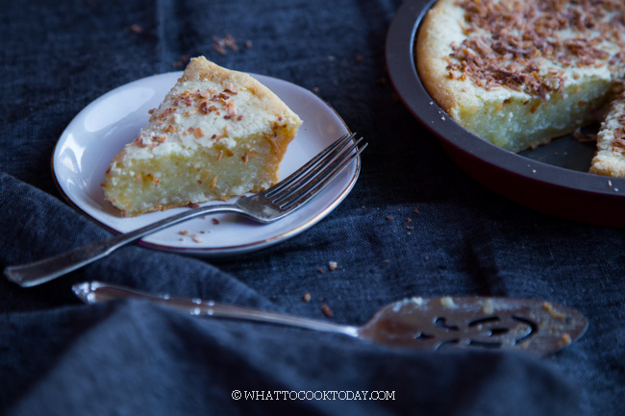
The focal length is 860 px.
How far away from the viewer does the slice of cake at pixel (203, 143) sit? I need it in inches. Depth: 17.2 inches.
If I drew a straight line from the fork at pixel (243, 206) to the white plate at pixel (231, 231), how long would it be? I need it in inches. roughly 0.6 inches
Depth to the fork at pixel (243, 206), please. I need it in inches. Roughly 17.1 inches from the viewpoint.
